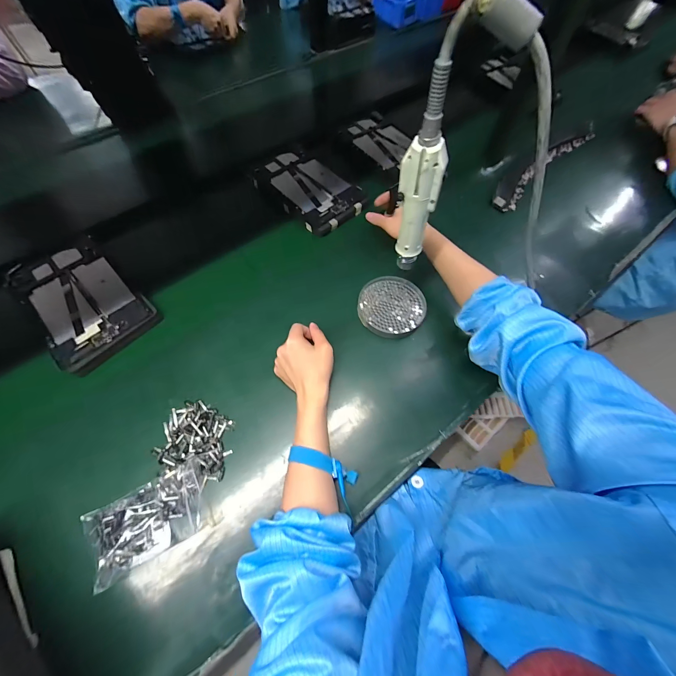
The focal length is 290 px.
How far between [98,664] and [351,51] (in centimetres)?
147.6

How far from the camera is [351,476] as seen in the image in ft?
1.25

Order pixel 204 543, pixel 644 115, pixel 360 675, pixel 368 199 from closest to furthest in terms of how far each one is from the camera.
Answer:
1. pixel 360 675
2. pixel 204 543
3. pixel 368 199
4. pixel 644 115

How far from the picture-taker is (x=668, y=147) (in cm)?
69.3

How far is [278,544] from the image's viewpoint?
290 mm

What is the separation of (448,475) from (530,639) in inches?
12.43

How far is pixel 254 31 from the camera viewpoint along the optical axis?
1.75 meters

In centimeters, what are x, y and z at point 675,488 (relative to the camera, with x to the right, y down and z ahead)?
(22.6, 10.1, 19.1)

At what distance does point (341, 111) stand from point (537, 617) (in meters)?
1.31

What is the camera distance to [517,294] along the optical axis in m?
0.37

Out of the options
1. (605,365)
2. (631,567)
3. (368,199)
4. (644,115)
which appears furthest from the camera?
(644,115)

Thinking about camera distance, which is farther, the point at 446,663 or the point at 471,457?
the point at 471,457

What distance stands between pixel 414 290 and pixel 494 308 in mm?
163

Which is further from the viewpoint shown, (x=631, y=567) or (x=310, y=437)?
(x=310, y=437)

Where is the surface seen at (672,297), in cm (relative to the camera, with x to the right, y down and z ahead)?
(87.8, -10.6, 74.9)

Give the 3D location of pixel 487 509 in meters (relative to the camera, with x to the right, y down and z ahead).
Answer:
(0.168, 0.192, 0.320)

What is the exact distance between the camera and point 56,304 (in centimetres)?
48.9

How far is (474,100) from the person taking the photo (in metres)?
0.81

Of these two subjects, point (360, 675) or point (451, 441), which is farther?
point (451, 441)

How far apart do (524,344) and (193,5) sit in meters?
1.24

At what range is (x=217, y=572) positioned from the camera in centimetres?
35.1

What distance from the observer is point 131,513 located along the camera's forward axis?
14.05 inches

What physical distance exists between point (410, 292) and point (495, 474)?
0.34 m
